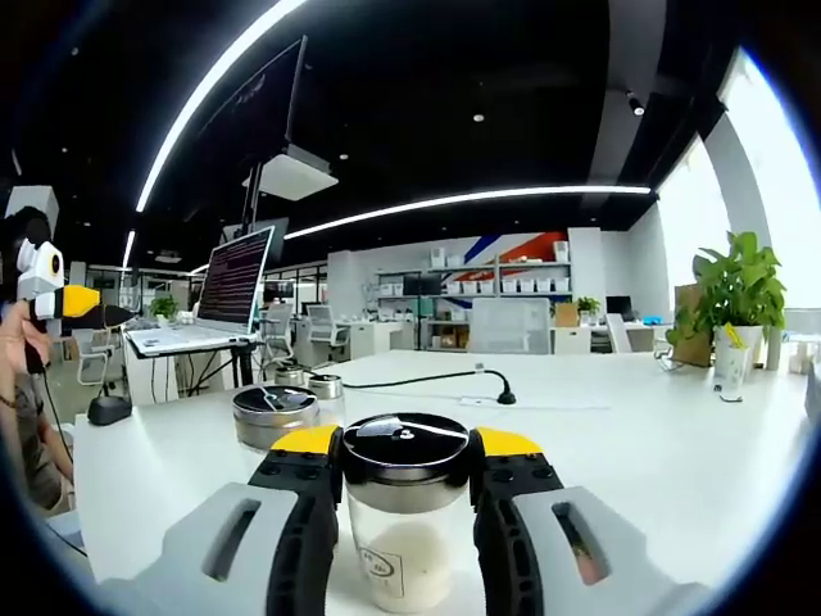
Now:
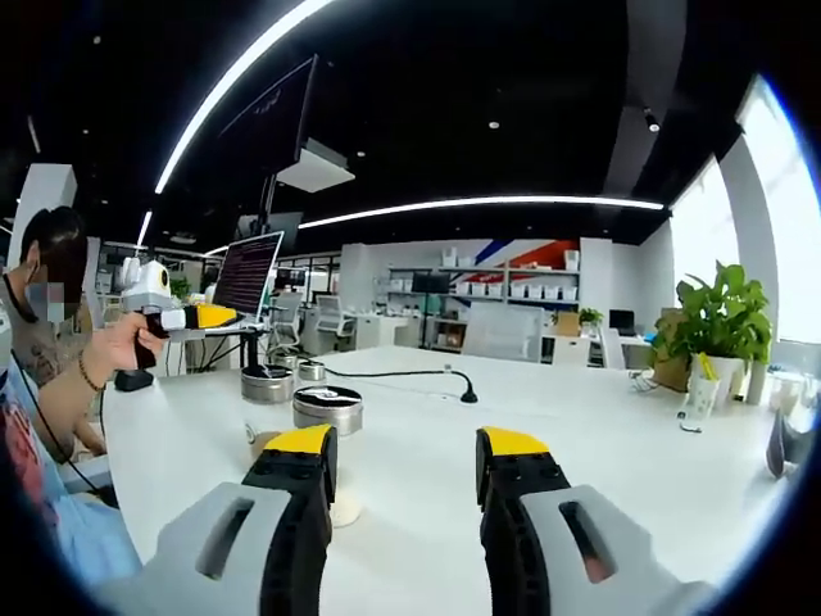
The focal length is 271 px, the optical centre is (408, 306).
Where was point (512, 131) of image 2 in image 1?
[496, 124]
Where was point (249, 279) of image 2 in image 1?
[236, 289]
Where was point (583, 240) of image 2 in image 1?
[570, 230]
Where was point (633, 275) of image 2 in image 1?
[623, 261]
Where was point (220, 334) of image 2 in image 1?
[208, 349]
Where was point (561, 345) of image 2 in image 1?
[561, 337]
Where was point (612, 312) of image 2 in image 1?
[609, 299]
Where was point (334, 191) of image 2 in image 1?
[317, 198]
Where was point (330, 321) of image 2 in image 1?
[322, 331]
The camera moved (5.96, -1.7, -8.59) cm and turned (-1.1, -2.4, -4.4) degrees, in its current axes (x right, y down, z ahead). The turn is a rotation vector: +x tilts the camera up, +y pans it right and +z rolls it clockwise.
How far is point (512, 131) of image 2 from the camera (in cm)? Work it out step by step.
Match in image 1: (496, 124)
Lens distortion: too large to triangulate
Depth ≈ 228.7 cm
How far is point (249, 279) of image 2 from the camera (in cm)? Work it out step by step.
Match in image 1: (236, 289)
Lens distortion: too large to triangulate
Depth ≈ 64.7 cm
